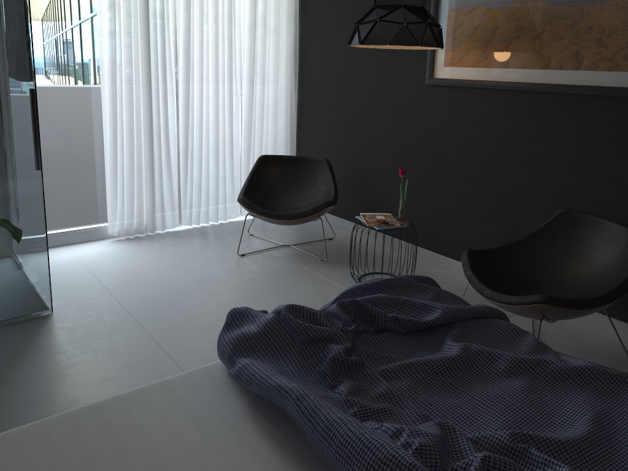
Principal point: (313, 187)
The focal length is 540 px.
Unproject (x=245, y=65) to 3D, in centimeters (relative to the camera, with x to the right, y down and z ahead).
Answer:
(-62, -109, 488)

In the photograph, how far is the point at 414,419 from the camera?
1.46m

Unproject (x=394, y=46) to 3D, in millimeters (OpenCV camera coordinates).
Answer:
(543, -945, 3650)

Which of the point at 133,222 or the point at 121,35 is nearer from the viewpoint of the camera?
the point at 121,35

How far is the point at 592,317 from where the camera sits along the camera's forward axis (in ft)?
10.4

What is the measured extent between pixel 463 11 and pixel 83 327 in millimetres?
3061

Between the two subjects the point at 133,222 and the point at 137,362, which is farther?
the point at 133,222

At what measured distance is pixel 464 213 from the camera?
3818mm

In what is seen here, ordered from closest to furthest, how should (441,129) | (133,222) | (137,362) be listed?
1. (137,362)
2. (441,129)
3. (133,222)

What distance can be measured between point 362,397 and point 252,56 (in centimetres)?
379

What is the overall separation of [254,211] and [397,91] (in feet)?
4.72

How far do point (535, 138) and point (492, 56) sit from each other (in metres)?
0.61

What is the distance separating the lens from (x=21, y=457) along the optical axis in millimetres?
1384

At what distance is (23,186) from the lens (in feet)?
9.49

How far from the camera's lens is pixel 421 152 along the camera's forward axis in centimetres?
407

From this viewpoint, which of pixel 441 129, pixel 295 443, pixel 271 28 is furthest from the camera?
pixel 271 28

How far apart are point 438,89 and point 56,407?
3.02 meters

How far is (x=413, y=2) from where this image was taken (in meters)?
3.23

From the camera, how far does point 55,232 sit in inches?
165

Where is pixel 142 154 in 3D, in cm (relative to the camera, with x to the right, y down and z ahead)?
(-140, -27, 441)

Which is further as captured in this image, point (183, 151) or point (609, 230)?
point (183, 151)

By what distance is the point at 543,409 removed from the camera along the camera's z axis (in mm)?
1512

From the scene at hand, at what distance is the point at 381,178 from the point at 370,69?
889 millimetres
